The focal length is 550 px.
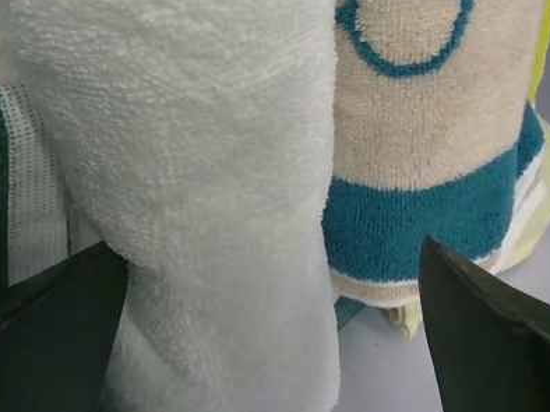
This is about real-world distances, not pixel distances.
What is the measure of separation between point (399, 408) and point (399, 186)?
136 millimetres

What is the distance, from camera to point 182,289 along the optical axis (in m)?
0.138

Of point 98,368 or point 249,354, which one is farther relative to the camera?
point 249,354

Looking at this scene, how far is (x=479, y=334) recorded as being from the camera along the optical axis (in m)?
0.101

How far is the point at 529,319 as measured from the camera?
0.090 metres

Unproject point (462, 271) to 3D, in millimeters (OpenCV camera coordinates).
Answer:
(40, 14, 117)

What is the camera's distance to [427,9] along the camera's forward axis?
0.460ft

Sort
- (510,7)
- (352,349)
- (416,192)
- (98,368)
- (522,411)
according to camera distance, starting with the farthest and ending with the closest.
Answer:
(352,349) → (416,192) → (510,7) → (98,368) → (522,411)

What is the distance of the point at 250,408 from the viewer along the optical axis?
0.170 meters

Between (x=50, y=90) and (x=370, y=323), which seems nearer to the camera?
(x=50, y=90)

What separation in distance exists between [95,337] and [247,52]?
0.074 m

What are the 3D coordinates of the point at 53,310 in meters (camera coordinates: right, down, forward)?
(-0.042, 0.020, 0.107)

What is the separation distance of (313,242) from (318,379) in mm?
54

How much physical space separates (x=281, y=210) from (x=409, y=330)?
174 millimetres

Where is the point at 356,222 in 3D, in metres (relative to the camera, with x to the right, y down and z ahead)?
(0.029, 0.006, 0.196)

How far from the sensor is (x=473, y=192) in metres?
0.191

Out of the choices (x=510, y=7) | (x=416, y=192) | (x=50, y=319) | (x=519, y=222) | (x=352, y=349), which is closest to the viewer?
(x=50, y=319)

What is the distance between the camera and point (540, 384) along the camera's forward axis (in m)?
0.076

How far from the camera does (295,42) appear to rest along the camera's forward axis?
112 millimetres

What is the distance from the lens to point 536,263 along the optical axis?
12.43 inches

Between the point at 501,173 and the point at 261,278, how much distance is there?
0.104m

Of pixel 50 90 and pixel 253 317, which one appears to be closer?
pixel 50 90
